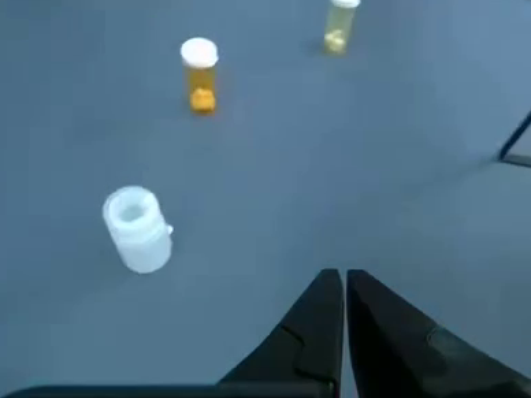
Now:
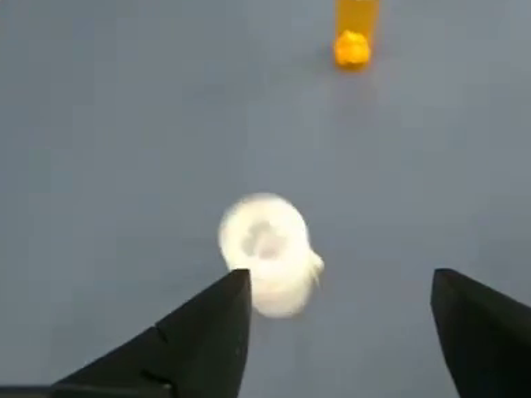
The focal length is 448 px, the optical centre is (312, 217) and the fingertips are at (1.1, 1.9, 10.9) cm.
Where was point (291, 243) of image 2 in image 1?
[148, 212]
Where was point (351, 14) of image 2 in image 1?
[196, 78]
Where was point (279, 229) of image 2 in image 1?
[141, 202]
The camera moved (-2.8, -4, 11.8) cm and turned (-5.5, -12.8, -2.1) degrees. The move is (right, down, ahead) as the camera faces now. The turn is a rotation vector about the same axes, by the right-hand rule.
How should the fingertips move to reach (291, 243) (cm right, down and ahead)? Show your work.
Match in image 1: (148, 212)
Lens distortion: small
Corrected for the turn = (148, 212) rotated by (5.5, 12.8, 2.1) degrees = (255, 166)
Disparity in y = 166 − 243 = -77 px
Pixels from centre = 166 − 217 = -51 px
Depth = (focal length × move down − pixels from centre × move ahead) ÷ disparity = (448 × (-4) − (-51) × 11.8) ÷ (-77) = (-1792 − (-601.8)) ÷ (-77) = -1190.2 ÷ (-77) = 15.5 cm
Right of the camera = (x − centre x) × depth ÷ focal length = (291 − 312) × 15.5 ÷ 448 = -0.7 cm
Down from the camera = (y − centre y) × depth ÷ focal length = (243 − 217) × 15.5 ÷ 448 = 0.9 cm
From the fingertips = (right, down, depth) − fingertips = (-0.7, 0.9, 15.5) − (1.1, 1.9, 10.9) = (-1.8, -1.0, 4.6) cm
Would the fingertips close on that exact spot? no
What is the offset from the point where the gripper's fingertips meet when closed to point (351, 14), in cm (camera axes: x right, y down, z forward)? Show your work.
Match in image 1: (196, 78)
Lens distortion: small
Corrected for the turn = (196, 78) rotated by (5.5, 12.8, 2.1) degrees = (302, 32)
Disparity in x = 302 − 351 = -49 px
Pixels from centre = 302 − 312 = -10 px
Depth = (focal length × move right − pixels from centre × move ahead) ÷ disparity = (448 × (-2.8) − (-10) × 11.8) ÷ (-49) = (-1254.4 − (-118)) ÷ (-49) = -1136.4 ÷ (-49) = 23.2 cm
Right of the camera = (x − centre x) × depth ÷ focal length = (351 − 312) × 23.2 ÷ 448 = 2.0 cm
Down from the camera = (y − centre y) × depth ÷ focal length = (14 − 217) × 23.2 ÷ 448 = -10.5 cm
From the fingertips = (right, down, depth) − fingertips = (2.0, -10.5, 23.2) − (1.1, 1.9, 10.9) = (0.9, -12.4, 12.3) cm
Would the fingertips close on that exact spot? no
